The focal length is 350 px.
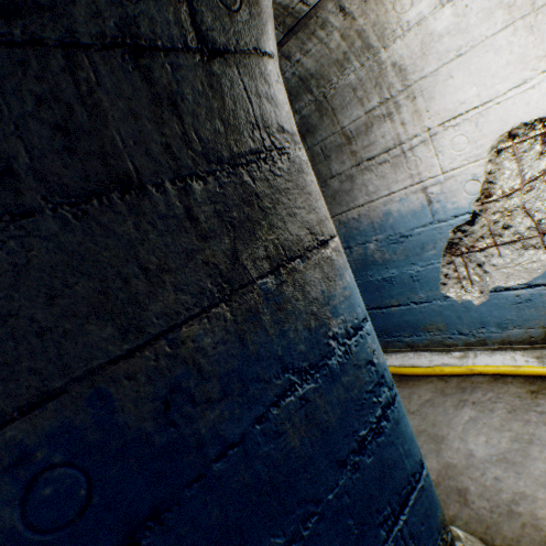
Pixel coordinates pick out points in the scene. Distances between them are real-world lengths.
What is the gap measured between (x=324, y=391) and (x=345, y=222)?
2.49 meters

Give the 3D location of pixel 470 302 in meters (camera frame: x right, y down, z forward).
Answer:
(1.57, 0.24, 2.94)

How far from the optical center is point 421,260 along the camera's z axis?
308 cm

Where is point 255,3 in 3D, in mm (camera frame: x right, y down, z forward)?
(-61, -873, 1182)

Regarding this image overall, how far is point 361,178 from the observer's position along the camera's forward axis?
10.4 ft

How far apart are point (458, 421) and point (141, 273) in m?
2.56

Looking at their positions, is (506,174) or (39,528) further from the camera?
(506,174)

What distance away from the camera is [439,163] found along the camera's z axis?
2.74 meters

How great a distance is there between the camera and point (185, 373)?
2.65 feet

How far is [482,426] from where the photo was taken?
238 centimetres

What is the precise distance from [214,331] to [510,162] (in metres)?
2.49

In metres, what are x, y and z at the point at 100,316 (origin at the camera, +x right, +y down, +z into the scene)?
(-0.36, 0.09, 0.70)

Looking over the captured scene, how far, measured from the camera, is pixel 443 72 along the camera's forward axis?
2525mm

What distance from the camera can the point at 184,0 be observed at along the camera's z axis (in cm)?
98

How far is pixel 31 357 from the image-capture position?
607 millimetres

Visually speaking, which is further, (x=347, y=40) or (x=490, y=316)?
(x=490, y=316)

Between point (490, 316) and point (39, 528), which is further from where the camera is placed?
point (490, 316)

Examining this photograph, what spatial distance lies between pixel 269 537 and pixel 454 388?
2.49m

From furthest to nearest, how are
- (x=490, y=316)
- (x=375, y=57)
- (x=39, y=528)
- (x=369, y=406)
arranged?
(x=490, y=316), (x=375, y=57), (x=369, y=406), (x=39, y=528)

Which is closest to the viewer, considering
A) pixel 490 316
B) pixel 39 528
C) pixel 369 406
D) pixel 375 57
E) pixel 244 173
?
pixel 39 528

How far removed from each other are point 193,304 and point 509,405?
2.56 m

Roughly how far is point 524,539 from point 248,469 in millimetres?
1577

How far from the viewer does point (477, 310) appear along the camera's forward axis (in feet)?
9.63
